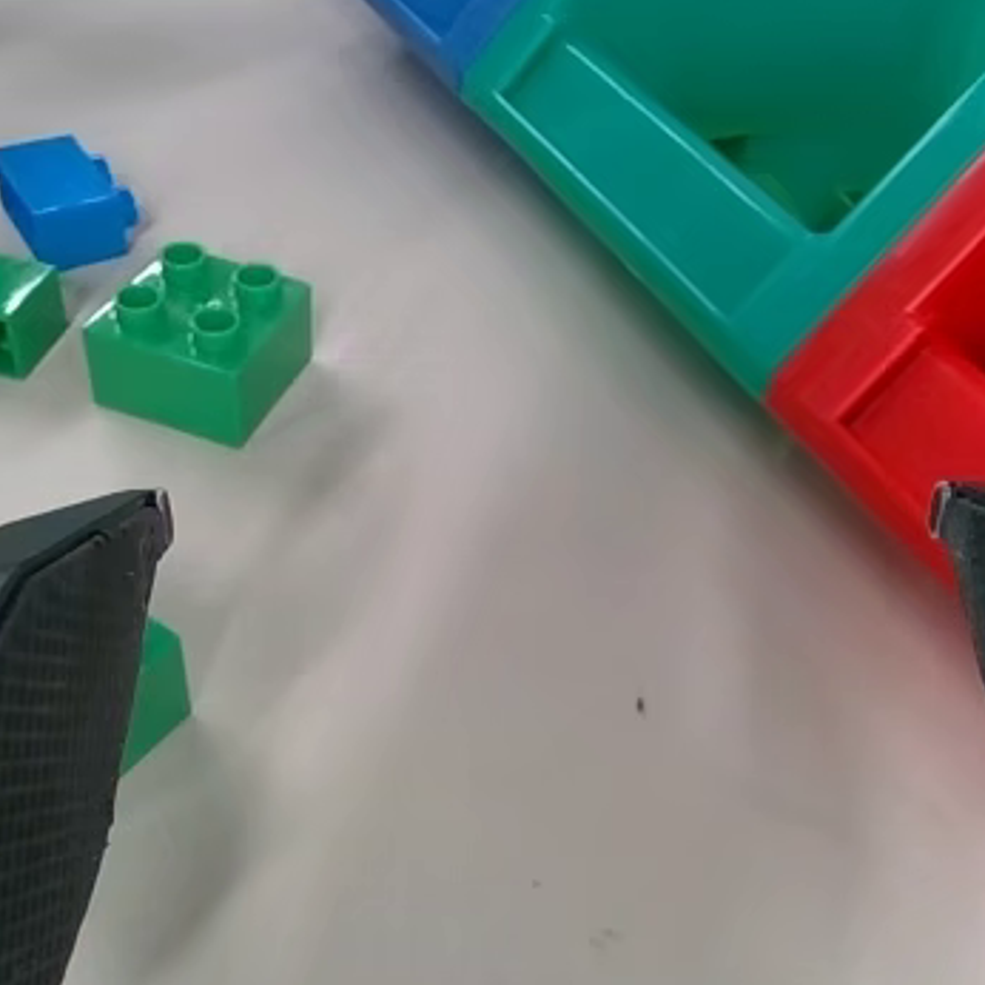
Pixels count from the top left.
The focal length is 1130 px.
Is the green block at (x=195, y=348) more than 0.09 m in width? no
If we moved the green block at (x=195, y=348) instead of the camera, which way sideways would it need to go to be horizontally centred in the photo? right
